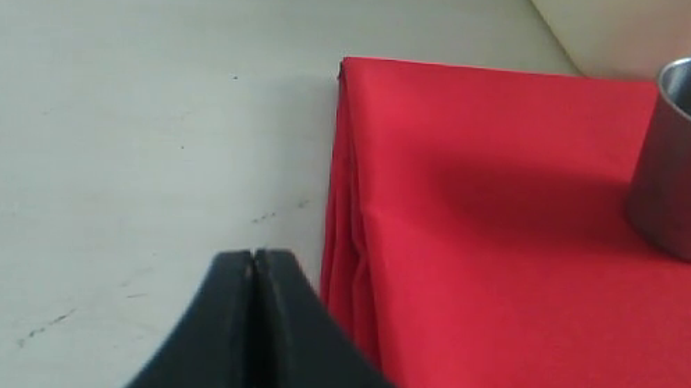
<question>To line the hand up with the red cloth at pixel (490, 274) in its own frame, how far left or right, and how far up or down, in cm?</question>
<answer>right by 11.1 centimeters and down by 10.9 centimeters</answer>
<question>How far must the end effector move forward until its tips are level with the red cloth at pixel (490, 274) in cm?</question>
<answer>17.4 centimeters</answer>
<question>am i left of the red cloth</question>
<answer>yes</answer>
